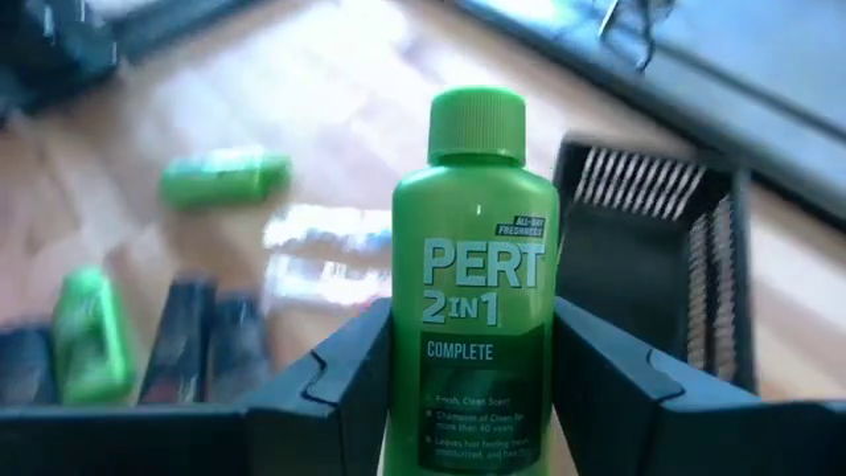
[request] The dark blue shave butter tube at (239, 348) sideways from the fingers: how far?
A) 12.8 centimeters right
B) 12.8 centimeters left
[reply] B
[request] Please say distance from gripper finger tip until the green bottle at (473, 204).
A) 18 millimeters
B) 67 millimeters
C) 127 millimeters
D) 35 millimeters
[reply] D
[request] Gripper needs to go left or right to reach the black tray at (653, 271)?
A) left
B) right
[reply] B
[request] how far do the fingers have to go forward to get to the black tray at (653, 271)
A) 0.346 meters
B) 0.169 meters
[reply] B
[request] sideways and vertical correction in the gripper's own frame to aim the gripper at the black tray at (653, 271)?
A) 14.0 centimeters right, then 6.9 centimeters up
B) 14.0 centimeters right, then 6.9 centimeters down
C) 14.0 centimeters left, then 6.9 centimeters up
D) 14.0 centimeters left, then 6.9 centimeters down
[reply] B
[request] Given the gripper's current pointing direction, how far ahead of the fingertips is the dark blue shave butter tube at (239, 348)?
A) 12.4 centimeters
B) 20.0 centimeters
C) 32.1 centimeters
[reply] A
